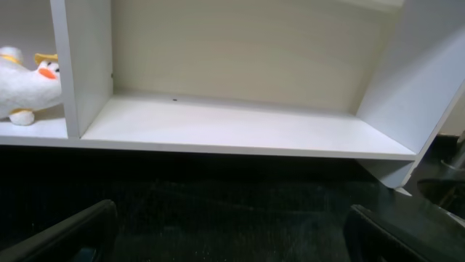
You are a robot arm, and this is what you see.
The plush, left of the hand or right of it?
left

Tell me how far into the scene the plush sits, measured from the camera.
28.8cm

